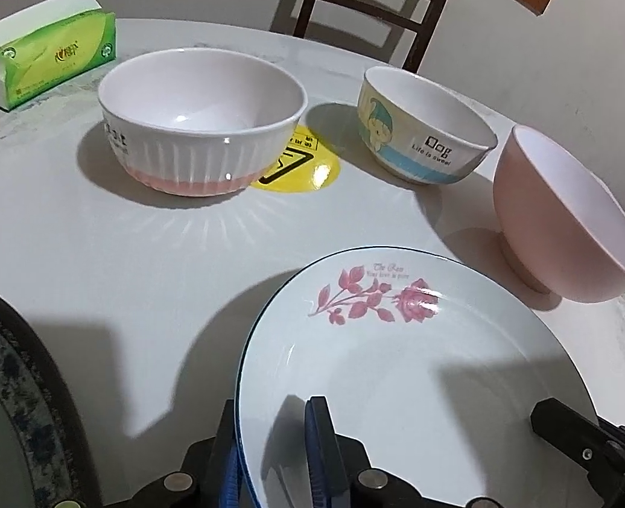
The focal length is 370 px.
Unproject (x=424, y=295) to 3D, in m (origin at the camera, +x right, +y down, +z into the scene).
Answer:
(0.055, 0.019, 0.176)

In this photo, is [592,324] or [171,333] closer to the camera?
[171,333]

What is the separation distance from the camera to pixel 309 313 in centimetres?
14.3

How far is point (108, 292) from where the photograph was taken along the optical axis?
0.155 m

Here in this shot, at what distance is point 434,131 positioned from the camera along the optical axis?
225 millimetres

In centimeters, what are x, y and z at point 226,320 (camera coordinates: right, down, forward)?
(-3.9, 3.0, 16.4)

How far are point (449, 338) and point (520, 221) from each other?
10.5 centimetres

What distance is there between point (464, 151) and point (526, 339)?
0.132 meters

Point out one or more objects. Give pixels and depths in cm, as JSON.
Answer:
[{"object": "white rose plate", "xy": [412, 387], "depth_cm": 15.1}]

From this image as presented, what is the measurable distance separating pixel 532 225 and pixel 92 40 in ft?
1.302

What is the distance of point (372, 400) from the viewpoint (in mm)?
141

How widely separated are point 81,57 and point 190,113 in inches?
6.63

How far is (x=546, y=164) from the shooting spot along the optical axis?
0.900 feet

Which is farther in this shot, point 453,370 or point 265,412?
point 453,370

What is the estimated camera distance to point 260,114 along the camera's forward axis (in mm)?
233

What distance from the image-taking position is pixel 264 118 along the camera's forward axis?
23.1cm

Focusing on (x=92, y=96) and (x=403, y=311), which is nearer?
(x=403, y=311)

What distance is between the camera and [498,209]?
0.798 feet
